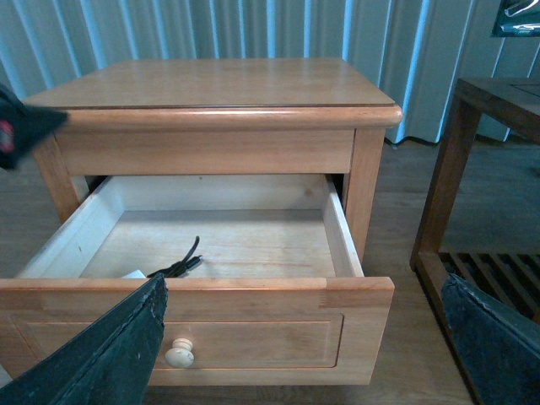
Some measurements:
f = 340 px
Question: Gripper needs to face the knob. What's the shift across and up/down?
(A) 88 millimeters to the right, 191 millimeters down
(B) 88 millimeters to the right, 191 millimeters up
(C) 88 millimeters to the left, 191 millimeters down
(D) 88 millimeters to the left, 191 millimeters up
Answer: C

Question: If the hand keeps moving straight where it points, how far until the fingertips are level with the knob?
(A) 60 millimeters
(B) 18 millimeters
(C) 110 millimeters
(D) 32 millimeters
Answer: C

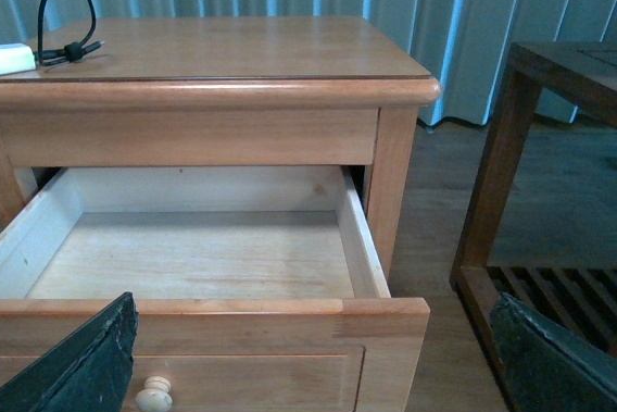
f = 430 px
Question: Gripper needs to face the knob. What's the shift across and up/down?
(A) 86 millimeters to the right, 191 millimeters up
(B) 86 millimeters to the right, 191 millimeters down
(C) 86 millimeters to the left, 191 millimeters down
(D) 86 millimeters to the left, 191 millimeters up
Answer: C

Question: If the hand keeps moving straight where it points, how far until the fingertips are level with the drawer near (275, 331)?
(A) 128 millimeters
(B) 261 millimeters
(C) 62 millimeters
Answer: A

